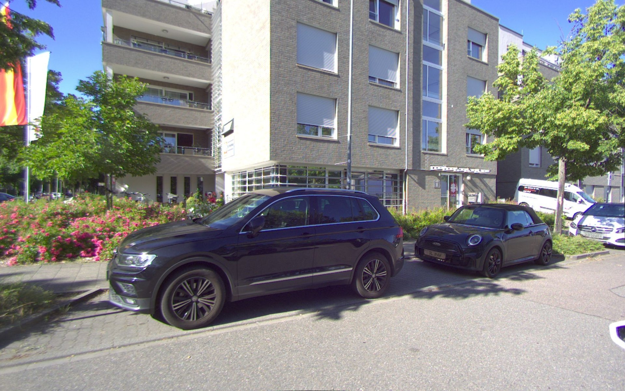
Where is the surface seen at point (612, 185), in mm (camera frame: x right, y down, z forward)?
(34441, -1378, 37080)

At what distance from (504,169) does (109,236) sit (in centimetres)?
2916

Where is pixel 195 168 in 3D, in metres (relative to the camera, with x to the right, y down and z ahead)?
(-7.57, -1.77, 20.39)

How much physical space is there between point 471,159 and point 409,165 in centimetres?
551

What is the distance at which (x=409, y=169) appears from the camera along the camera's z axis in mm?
17101

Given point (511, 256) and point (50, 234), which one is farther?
point (511, 256)

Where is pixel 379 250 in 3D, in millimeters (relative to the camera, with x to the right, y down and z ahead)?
(1078, 841, 5328)

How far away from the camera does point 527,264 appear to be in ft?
25.5

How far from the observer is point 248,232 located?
400 centimetres

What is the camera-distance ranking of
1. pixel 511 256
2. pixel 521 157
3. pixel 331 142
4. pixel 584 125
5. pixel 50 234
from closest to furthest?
pixel 50 234, pixel 511 256, pixel 584 125, pixel 331 142, pixel 521 157

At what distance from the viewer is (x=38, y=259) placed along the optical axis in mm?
6256

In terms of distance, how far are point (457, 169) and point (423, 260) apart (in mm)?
13294

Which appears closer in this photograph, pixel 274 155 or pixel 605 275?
pixel 605 275

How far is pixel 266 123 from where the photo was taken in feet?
42.1

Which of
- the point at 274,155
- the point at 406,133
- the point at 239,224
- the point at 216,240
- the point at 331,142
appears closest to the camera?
the point at 216,240

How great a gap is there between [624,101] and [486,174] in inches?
515

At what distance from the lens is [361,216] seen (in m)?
5.01

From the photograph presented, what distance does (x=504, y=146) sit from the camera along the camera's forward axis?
1118 centimetres

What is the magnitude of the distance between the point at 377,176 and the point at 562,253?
9012 mm

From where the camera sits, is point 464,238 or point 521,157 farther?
point 521,157

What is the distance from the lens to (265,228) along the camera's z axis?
13.0 ft

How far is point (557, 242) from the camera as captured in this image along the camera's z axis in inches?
374

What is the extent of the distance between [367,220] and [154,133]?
385 inches
